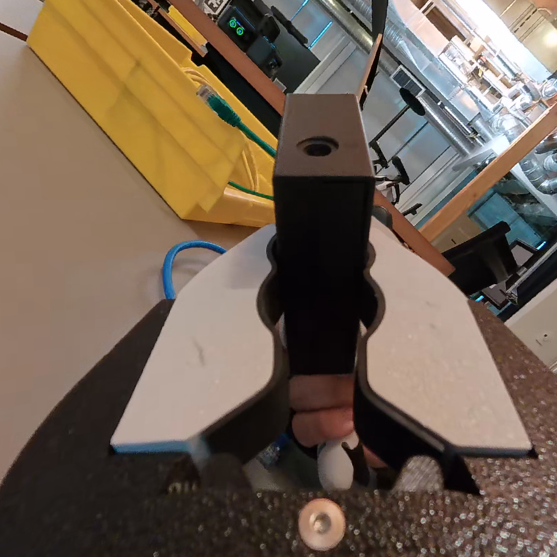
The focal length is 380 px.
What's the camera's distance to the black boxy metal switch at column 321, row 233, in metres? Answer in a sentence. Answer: The black boxy metal switch at column 321, row 233 is at a depth of 0.100 m.
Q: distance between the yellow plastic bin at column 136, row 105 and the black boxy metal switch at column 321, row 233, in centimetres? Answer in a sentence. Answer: The direct distance between the yellow plastic bin at column 136, row 105 and the black boxy metal switch at column 321, row 233 works out to 34.9 cm.
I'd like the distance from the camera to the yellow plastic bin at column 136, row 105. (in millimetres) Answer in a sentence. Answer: Along the camera's viewing axis, the yellow plastic bin at column 136, row 105 is 378 mm out.
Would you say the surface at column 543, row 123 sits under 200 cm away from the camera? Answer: Nope
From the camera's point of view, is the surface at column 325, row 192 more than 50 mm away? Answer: Yep
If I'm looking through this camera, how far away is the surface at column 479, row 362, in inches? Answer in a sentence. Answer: Along the camera's viewing axis, the surface at column 479, row 362 is 2.9 in out.
